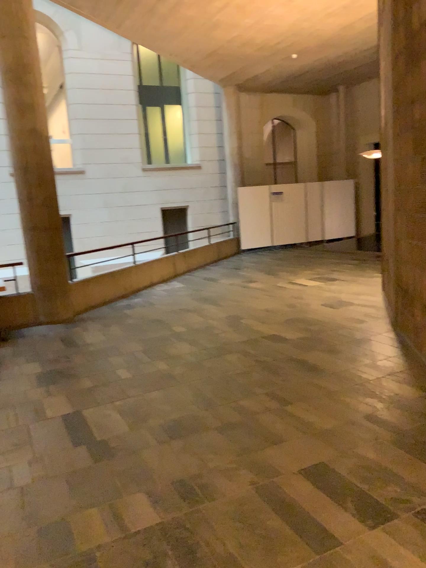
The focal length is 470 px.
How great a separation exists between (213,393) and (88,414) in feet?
3.32

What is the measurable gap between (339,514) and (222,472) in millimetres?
716

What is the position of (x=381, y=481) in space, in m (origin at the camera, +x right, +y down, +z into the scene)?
(0.91, 1.08, 2.57)

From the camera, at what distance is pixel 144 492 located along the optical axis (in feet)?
8.65

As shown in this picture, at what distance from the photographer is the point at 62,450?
10.5 feet

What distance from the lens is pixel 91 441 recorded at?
3271 mm

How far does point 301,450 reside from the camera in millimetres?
2947

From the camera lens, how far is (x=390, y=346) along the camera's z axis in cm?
468

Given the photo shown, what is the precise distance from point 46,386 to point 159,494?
219 cm

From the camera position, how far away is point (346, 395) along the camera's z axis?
3697mm

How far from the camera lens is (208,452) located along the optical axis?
9.84 feet

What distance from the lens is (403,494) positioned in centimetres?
245

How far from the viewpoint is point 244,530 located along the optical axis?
228 cm

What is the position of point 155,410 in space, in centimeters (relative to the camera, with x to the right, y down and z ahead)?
(-46, 100, 369)

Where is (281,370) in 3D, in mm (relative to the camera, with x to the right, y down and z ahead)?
(624, 810, 4340)
